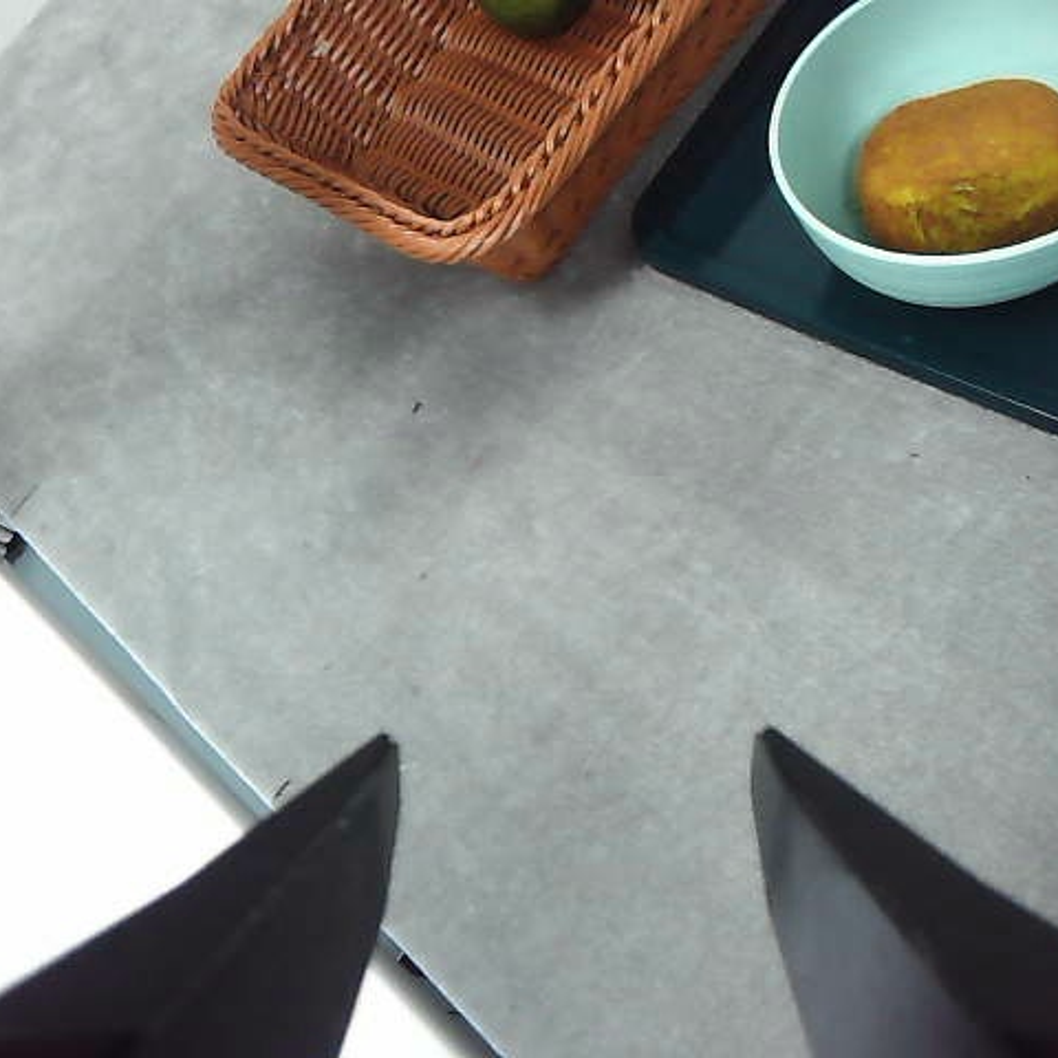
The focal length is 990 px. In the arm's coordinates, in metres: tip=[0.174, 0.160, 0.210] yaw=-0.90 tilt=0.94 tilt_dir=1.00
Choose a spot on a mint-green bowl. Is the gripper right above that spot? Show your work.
Mint-green bowl: pixel (805, 164)
Spot straight below the gripper: (844, 937)
Gap right in the image ~ 0.025 m (measured in the arm's xy plane; from this camera angle, the point appears left of the landing spot)
Gap up in the image ~ 0.230 m
Image right, in the arm's axes = (cos(yaw), sin(yaw)) = (cos(-0.90), sin(-0.90)) = (0.622, -0.783)
Image up, in the arm's axes = (-sin(yaw), cos(yaw)) = (0.783, 0.622)
Move = gap right * image right + gap up * image up = 0.025 * (0.622, -0.783) + 0.230 * (0.783, 0.622) = (0.196, 0.123) m
Goal = tip + move = (0.174, 0.160) + (0.196, 0.123) = (0.370, 0.283) m
Distance to move = sqrt(0.196**2 + 0.123**2) = 0.231 m
Lined up (within 0.02 m)? 0.231 >= 0.02, so no
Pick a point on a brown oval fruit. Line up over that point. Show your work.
Brown oval fruit: pixel (973, 164)
Spot straight below the gripper: (844, 937)
Gap right in the image ~ 0.074 m
Gap up in the image ~ 0.208 m
Image right, in the arm's axes = (cos(yaw), sin(yaw)) = (cos(-0.90), sin(-0.90)) = (0.622, -0.783)
Image up, in the arm's axes = (-sin(yaw), cos(yaw)) = (0.783, 0.622)
Move = gap right * image right + gap up * image up = 0.074 * (0.622, -0.783) + 0.208 * (0.783, 0.622) = (0.209, 0.071) m
Goal = tip + move = (0.174, 0.160) + (0.209, 0.071) = (0.383, 0.231) m
Distance to move = sqrt(0.209**2 + 0.071**2) = 0.221 m
Lined up before moving (within 0.02 m)? 0.221 >= 0.02, so no
